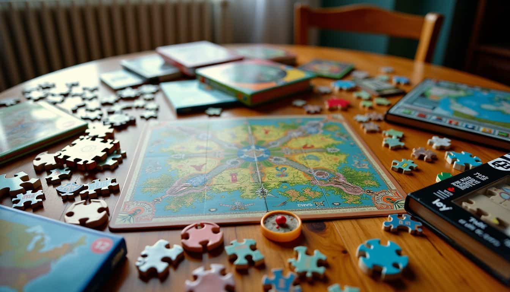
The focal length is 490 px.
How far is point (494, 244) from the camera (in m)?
0.627
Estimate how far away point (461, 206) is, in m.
0.683
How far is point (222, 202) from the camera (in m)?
0.740
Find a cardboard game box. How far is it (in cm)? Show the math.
Pixel: (255, 80)
Endpoints: (197, 77), (309, 82)
Size in the image = sqrt((309 - 197)^2 + (82 - 77)^2) = 112 px
Actual size: about 25.4 cm
Distance from the camera = focal length * actual size / size in the image = 490 * 25.4 / 112 = 111.1 cm
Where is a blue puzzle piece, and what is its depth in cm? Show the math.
Pixel: (381, 259)
Endpoints: (356, 250), (406, 267)
Size in the image = sqrt((406 - 356)^2 + (267 - 250)^2) = 53 px
Actual size: about 6.9 cm
Distance from the camera = focal length * actual size / size in the image = 490 * 6.9 / 53 = 63.8 cm
